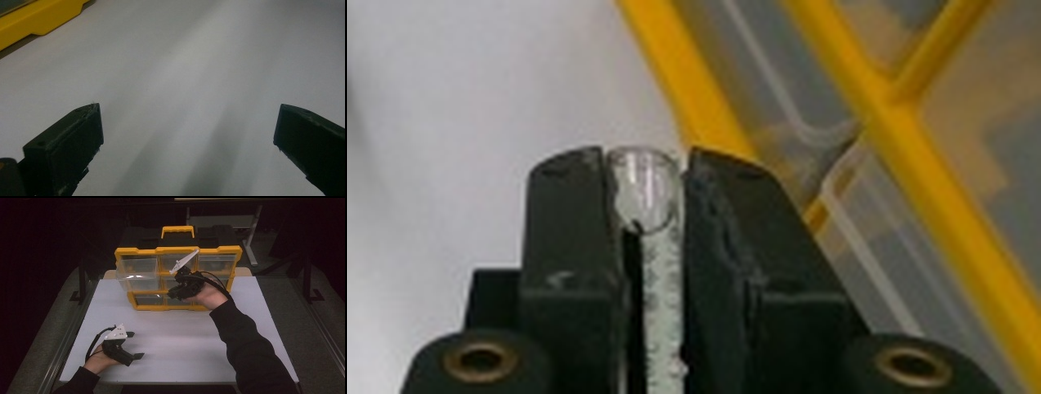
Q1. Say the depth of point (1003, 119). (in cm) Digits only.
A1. 19.4

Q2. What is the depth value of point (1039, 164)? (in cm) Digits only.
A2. 19.0

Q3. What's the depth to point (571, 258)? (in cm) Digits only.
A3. 8.0

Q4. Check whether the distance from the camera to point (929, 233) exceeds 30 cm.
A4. No.

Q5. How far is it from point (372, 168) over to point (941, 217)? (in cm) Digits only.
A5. 20.7

